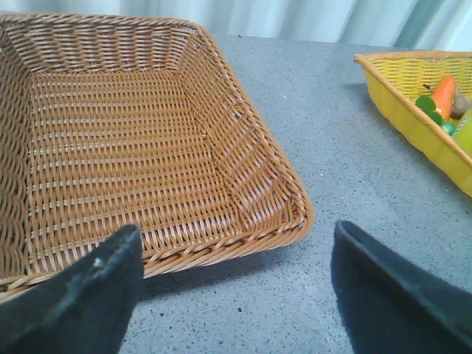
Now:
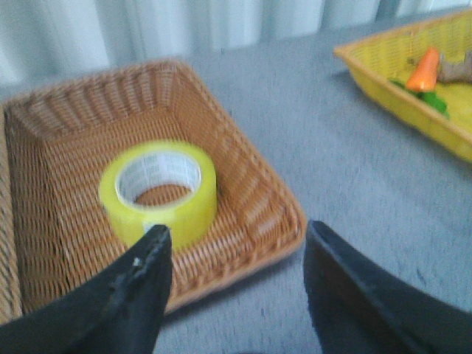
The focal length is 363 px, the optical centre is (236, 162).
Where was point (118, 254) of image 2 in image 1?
[90, 209]
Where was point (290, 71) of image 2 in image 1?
[306, 72]
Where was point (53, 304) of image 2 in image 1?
on the gripper
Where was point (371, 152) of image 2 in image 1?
[377, 167]
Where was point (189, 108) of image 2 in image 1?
[199, 77]
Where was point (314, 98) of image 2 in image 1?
[326, 102]
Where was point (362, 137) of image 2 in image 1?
[369, 151]
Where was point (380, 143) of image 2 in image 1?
[387, 161]
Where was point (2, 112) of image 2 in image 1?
out of view
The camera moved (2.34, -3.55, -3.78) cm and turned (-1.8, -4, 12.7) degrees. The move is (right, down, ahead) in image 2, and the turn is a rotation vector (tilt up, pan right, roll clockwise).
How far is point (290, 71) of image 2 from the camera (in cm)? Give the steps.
In image 1: (306, 72)
Lens distortion: small
Corrected for the turn = (306, 72) rotated by (1.8, 4, -12.7) degrees = (310, 42)
Disparity in y = 42 - 71 = -29 px
Pixels from centre = 42 - 162 = -120 px
Depth = (focal length * move down - pixels from centre * move ahead) / disparity = (363 * (-3.55) - (-120) * (-3.78)) / (-29) = (-1288.65 - 453.6) / (-29) = -1742.25 / (-29) = 60.1 cm
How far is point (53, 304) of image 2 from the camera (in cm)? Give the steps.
In image 1: it moves with the camera, so can't triangulate
Estimated depth ~ 6.5 cm
